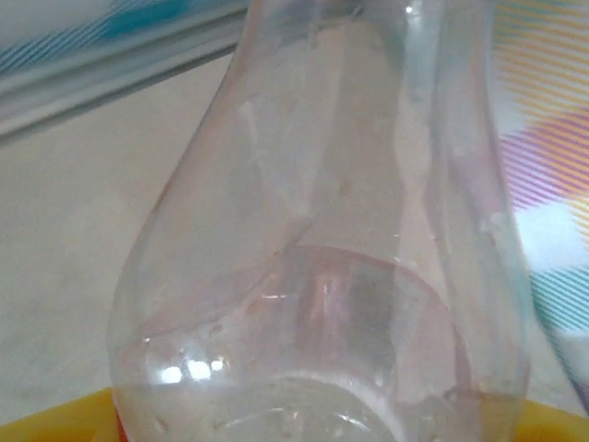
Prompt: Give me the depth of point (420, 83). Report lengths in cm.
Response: Approximately 45.9 cm.

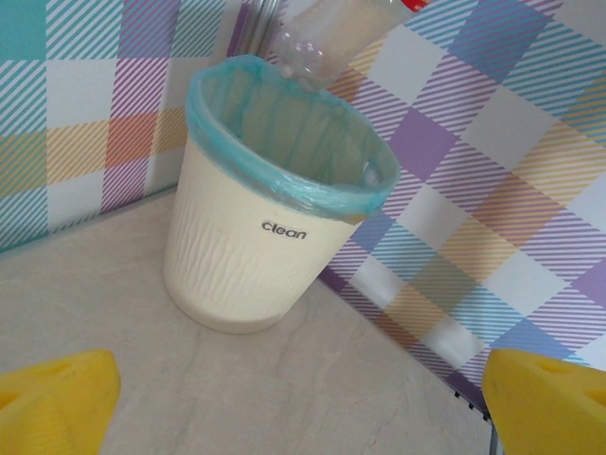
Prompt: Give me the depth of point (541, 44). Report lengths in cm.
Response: Approximately 47.0 cm.

